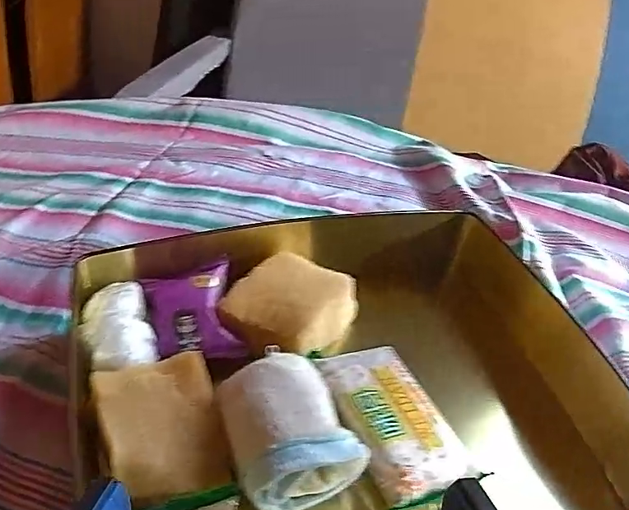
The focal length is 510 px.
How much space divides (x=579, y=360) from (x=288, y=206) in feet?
0.865

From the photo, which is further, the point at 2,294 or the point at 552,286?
the point at 552,286

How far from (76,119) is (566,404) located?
570mm

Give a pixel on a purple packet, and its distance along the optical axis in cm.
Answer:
[189,318], 27.3 cm

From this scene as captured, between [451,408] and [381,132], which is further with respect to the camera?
[381,132]

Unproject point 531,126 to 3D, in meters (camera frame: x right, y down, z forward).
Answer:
(0.450, -0.283, 0.972)

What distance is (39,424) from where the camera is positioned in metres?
0.233

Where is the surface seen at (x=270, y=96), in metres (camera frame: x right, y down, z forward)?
(-0.089, -0.340, 1.041)

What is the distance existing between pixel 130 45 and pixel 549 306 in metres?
1.311

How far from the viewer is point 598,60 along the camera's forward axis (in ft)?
2.927

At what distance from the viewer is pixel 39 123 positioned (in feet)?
1.765

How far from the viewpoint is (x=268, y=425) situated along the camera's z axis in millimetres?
205

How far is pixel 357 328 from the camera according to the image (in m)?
0.322

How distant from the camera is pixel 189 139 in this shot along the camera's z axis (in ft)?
1.697

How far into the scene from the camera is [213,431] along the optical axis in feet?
0.707

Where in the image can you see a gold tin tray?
(510,347)

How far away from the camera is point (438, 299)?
359 mm

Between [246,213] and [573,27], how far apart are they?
875 millimetres

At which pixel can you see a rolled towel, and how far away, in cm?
[288,429], 20.4 cm

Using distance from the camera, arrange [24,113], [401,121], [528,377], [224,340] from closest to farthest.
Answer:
[224,340] < [528,377] < [24,113] < [401,121]
